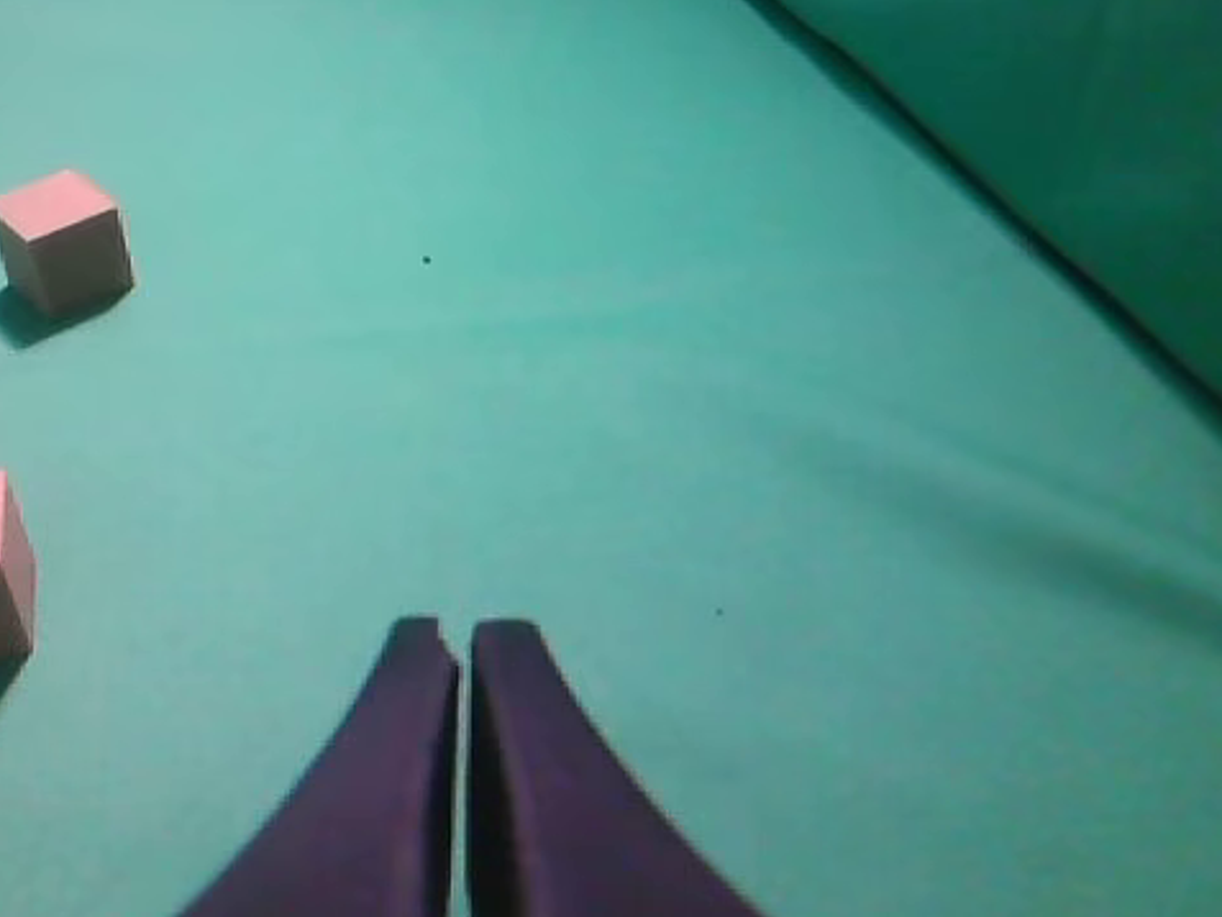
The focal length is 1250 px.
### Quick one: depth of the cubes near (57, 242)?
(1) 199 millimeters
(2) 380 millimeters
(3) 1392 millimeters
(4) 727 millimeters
(2)

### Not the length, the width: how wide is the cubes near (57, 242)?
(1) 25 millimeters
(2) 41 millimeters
(2)

